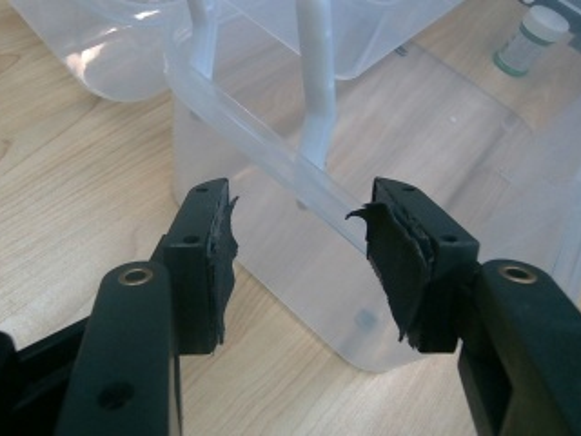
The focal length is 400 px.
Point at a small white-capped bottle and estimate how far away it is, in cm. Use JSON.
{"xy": [543, 29], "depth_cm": 36.7}
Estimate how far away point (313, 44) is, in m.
0.122
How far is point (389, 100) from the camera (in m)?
0.338
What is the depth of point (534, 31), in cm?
37.2
